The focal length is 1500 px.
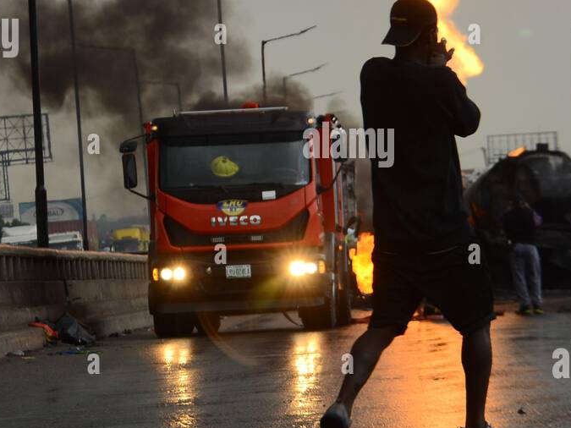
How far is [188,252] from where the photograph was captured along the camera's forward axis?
1918cm

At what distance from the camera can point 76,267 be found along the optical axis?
2347 cm

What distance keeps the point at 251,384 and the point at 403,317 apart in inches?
185

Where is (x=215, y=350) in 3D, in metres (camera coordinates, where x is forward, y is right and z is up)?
(16.34, -0.76, -1.48)

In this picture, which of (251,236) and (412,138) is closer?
(412,138)

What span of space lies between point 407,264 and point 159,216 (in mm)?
12812

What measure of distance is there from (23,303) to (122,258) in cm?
911

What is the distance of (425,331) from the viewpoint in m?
18.1

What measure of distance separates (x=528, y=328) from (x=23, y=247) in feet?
24.0

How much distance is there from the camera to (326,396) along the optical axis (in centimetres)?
991

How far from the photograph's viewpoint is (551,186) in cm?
3393

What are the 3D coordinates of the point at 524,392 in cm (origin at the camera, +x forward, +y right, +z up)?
(959, 154, -114)

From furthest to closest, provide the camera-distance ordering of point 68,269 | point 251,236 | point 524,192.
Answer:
1. point 524,192
2. point 68,269
3. point 251,236

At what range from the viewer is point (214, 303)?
19.3 m

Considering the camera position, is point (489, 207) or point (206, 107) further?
point (206, 107)

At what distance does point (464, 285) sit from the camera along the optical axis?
6511mm

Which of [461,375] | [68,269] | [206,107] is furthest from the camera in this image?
[206,107]

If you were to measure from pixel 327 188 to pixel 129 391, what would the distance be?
8339 millimetres

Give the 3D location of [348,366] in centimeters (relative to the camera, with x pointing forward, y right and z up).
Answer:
(666, 28, -68)

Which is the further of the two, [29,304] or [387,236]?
[29,304]

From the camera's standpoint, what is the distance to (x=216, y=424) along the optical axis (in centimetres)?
847

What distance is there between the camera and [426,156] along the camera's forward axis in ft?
21.8

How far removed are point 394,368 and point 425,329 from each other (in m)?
6.69
